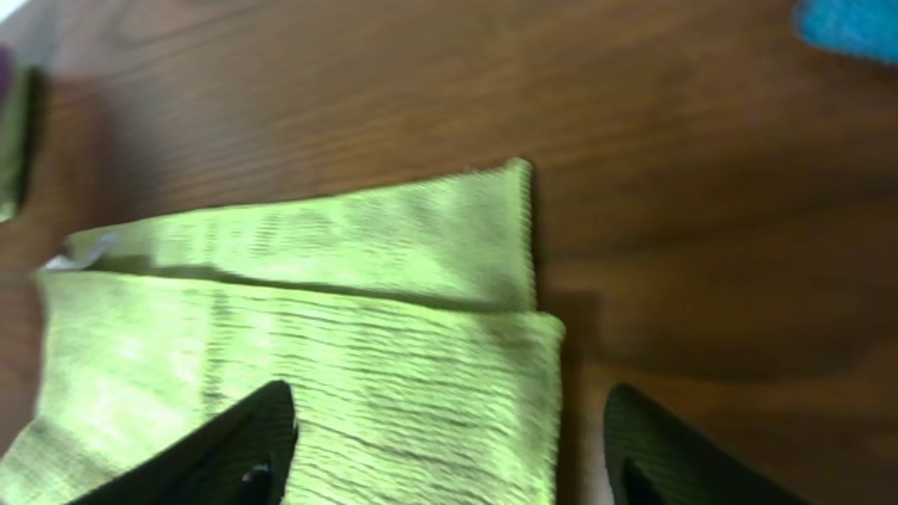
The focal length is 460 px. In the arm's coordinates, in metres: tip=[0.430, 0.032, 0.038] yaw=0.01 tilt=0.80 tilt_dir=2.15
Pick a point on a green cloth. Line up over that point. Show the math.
Green cloth: pixel (354, 295)
Going straight down, the gripper lands at: (510, 402)
Gap right in the image: about -0.060 m
Gap up in the image: about 0.033 m
Image right, in the arm's axes = (cos(yaw), sin(yaw)) = (cos(0.01), sin(0.01)) = (1.000, 0.010)
Image up, in the arm's axes = (-sin(yaw), cos(yaw)) = (-0.010, 1.000)
Move = gap right * image right + gap up * image up = -0.060 * (1.000, 0.010) + 0.033 * (-0.010, 1.000) = (-0.060, 0.032) m
Goal = tip + move = (0.430, 0.032) + (-0.060, 0.032) = (0.370, 0.064) m
Distance to move = sqrt((-0.060)^2 + 0.032^2) = 0.068 m
Lined up before the move (within 0.02 m)? 0.068 >= 0.02, so no
